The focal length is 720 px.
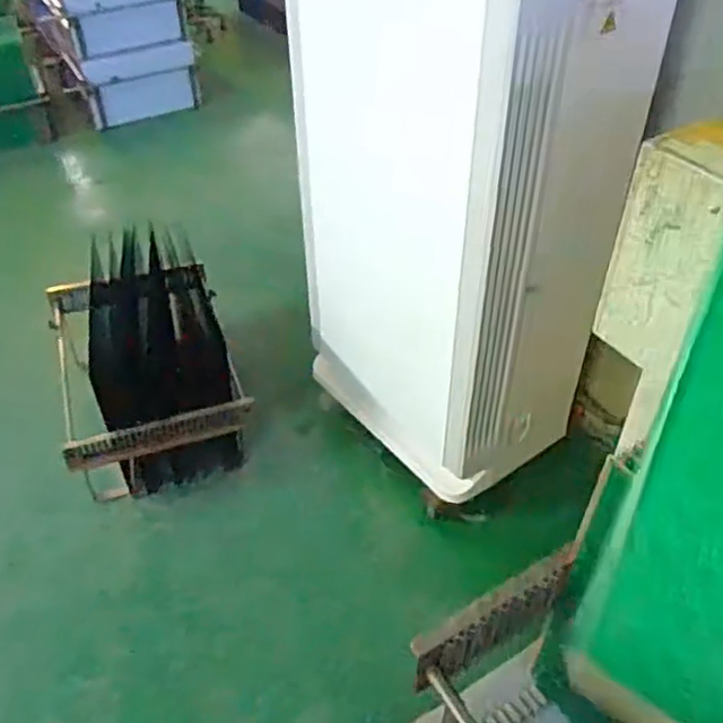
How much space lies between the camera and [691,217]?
0.760 metres

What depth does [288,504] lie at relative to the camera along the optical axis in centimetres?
188.3

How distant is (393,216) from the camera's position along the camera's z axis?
5.280 ft

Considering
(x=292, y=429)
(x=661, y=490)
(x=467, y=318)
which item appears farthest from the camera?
(x=292, y=429)

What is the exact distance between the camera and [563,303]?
163.0 centimetres

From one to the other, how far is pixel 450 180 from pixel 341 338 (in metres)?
0.461

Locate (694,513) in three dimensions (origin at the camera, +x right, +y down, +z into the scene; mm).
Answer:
(230, 105, 501)

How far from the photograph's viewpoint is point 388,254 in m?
1.658

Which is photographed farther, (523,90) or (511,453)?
(511,453)

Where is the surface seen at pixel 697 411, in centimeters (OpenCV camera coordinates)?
(23.4, 3.5, 50.5)

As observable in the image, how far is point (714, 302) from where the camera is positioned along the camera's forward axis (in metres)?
0.503

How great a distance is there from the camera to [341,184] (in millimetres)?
1578

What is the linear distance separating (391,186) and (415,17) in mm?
344

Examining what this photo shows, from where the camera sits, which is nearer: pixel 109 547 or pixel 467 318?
pixel 467 318

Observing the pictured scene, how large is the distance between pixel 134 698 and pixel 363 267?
1046 mm

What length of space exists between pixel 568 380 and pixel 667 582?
123.1 cm

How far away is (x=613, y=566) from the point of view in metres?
0.534

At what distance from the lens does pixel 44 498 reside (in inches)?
69.36

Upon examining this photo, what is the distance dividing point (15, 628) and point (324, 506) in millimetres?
757

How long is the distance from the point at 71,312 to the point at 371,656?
1164 millimetres

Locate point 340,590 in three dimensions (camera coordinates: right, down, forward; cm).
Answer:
(-5.1, 55.5, 175.7)

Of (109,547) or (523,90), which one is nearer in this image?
(523,90)

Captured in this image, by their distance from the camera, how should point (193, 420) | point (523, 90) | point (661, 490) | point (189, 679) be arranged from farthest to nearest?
point (193, 420) > point (189, 679) > point (523, 90) > point (661, 490)
